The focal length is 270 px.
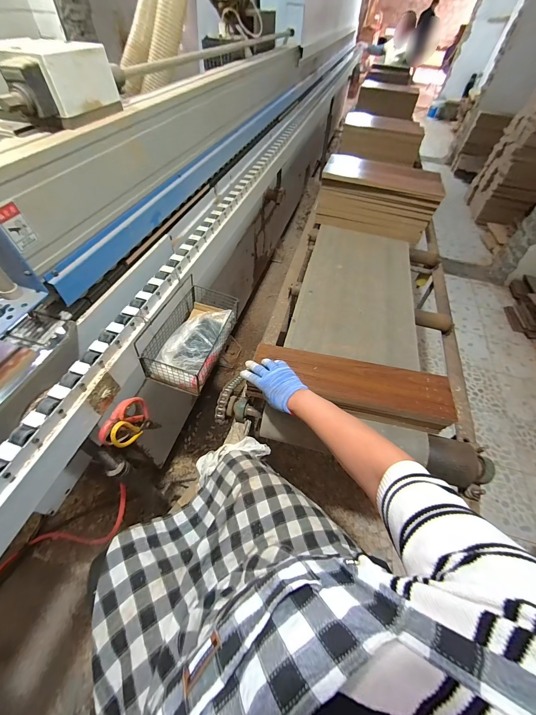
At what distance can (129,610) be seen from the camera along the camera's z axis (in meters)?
0.437

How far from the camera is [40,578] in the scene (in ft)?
3.306

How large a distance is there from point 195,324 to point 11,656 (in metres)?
1.263

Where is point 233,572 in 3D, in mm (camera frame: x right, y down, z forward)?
(-63, 401, 510)

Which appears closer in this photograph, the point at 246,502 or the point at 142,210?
the point at 246,502

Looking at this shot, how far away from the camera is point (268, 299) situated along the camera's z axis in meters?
2.029

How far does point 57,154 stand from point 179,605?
0.763m

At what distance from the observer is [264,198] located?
5.088 feet

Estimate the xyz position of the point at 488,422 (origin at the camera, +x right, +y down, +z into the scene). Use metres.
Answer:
(1.283, 0.376, 1.594)

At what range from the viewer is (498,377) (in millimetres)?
1843

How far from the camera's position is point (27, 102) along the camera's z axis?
0.426m

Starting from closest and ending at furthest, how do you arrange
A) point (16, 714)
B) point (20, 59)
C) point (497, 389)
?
point (20, 59), point (16, 714), point (497, 389)

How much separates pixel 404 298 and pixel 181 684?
1.054m

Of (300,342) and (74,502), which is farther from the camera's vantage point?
(74,502)

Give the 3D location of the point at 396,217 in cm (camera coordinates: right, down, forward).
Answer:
(56.5, -61.2, 120.0)

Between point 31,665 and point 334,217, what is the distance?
200.1cm

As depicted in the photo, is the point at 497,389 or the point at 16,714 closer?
the point at 16,714

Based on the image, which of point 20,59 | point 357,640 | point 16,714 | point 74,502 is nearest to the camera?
point 357,640

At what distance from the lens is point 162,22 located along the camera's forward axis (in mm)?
1181

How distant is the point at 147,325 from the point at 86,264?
165 mm

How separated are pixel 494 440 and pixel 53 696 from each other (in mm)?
2134

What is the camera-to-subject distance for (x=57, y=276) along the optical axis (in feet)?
1.620

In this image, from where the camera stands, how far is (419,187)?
1130mm
